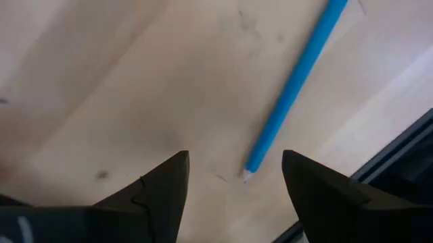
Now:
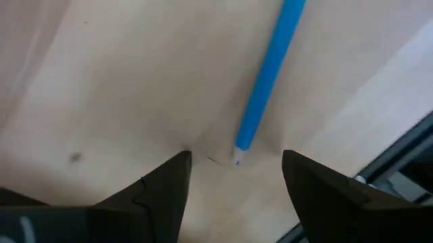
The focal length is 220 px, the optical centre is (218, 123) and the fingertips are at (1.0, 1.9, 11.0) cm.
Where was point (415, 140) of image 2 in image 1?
[392, 152]
